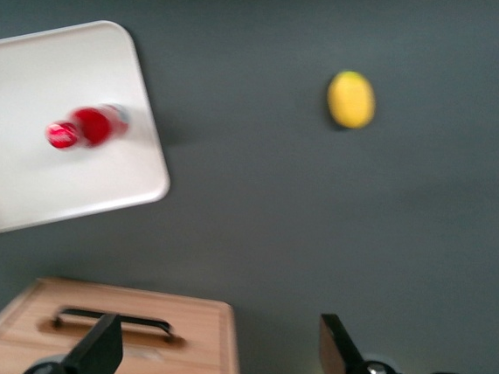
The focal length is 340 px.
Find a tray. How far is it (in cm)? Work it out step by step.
Location: (34, 196)
Edge pixels: (28, 35), (64, 219)
Span in pixels = √((64 − 28)² + (219 − 35)²) = 187 px
Actual span ≈ 27.3 cm
Depth = focal length × actual span / span in pixels = 340 × 27.3 / 187 = 49.6 cm
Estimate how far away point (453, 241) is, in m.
0.62
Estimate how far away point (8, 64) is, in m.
0.47
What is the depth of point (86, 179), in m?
0.53
